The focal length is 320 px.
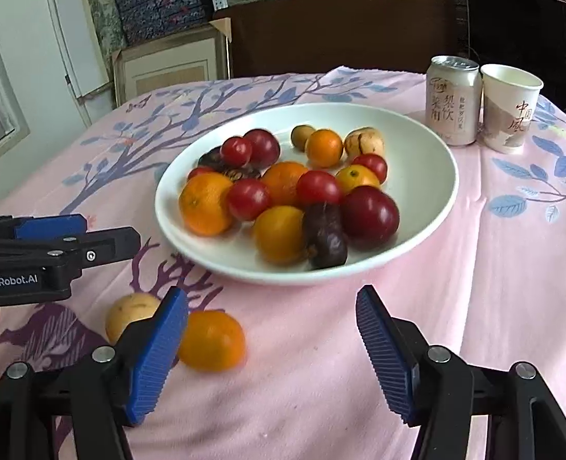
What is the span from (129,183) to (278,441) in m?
0.322

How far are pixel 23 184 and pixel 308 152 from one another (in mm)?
484

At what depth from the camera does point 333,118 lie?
340mm

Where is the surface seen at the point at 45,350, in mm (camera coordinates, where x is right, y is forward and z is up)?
(-186, 188, -100)

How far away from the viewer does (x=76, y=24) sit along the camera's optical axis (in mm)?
995

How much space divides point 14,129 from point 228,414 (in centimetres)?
147.5

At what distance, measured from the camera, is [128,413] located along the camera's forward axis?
2.37 inches

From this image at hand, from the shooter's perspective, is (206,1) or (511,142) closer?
(511,142)

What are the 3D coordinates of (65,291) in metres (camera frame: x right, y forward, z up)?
(-0.088, 0.106, -0.027)

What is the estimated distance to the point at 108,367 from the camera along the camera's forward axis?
6.9cm

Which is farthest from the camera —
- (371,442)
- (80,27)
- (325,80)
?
(80,27)

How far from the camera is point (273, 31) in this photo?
0.992m

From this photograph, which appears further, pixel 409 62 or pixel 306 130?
pixel 409 62

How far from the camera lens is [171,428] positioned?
5.74 inches

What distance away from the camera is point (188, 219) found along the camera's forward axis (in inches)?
8.98

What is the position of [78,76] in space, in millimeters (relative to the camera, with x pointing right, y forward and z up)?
(-940, 1122, 691)

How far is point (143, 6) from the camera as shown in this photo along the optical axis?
44.27 inches

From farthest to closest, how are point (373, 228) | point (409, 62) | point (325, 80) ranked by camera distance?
point (409, 62)
point (325, 80)
point (373, 228)

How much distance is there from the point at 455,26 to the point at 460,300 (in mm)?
1006

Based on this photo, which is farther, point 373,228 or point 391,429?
point 373,228

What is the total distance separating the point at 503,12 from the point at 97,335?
1129 mm

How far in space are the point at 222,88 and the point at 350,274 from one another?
486mm

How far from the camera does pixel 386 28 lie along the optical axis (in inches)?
33.56
